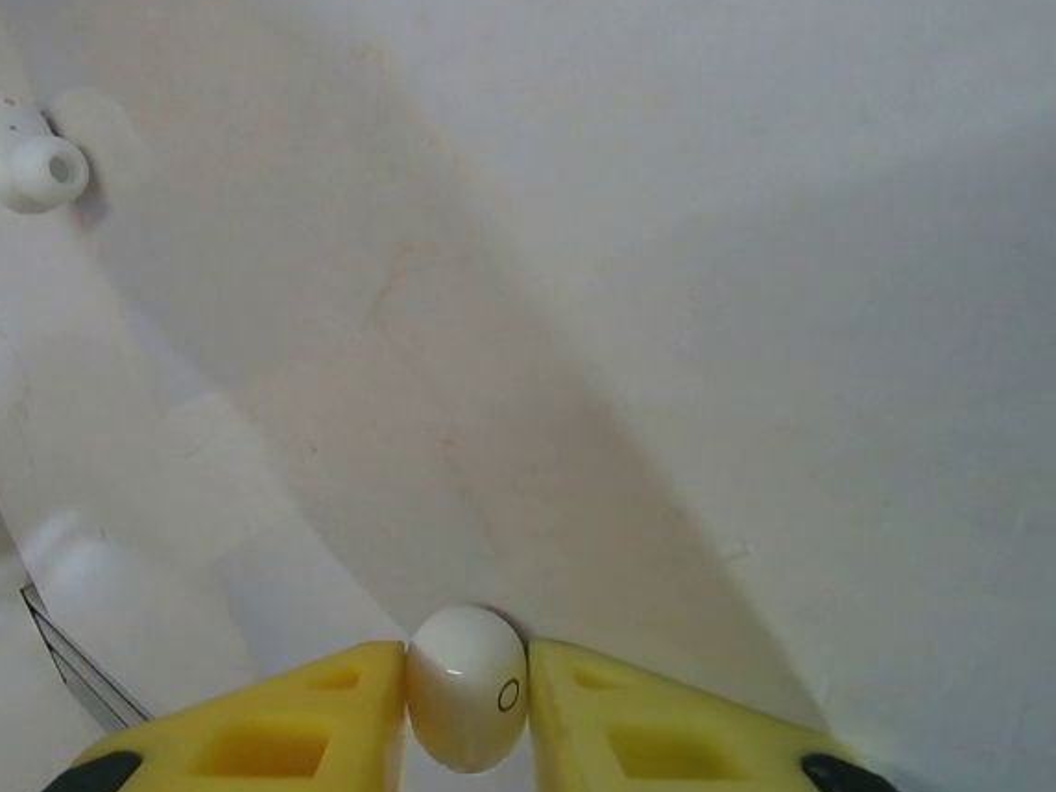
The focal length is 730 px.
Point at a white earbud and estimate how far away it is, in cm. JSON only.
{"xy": [466, 719], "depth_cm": 8.6}
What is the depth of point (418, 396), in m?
0.089
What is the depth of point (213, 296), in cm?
11.9
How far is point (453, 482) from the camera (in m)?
0.091
